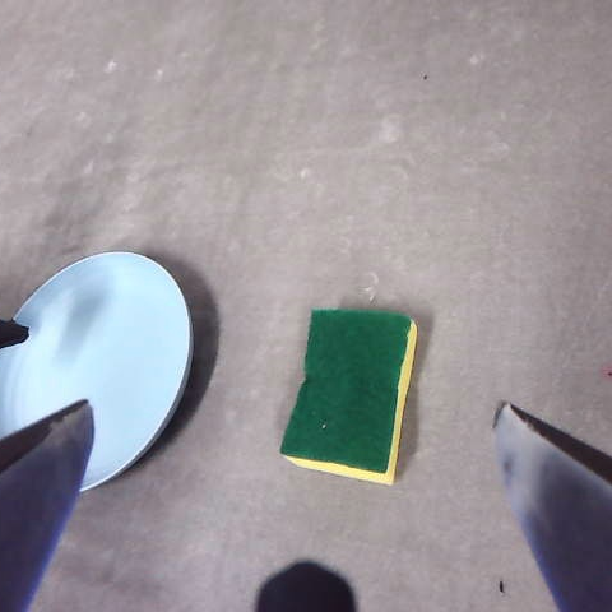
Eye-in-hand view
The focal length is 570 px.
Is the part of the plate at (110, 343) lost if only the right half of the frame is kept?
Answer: yes
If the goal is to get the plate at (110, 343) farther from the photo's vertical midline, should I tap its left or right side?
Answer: right
